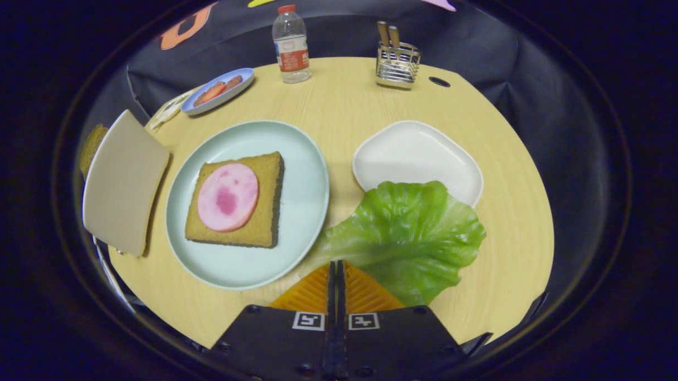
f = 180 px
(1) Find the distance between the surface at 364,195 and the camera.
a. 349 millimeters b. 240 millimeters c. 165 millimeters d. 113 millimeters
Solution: c
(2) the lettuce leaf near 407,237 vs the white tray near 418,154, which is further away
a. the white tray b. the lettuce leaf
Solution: a
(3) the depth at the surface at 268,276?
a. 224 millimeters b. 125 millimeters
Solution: b
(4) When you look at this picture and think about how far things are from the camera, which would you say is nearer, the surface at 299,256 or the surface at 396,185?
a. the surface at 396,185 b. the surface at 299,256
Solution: b
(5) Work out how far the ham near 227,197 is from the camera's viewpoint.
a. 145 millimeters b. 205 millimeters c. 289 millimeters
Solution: a
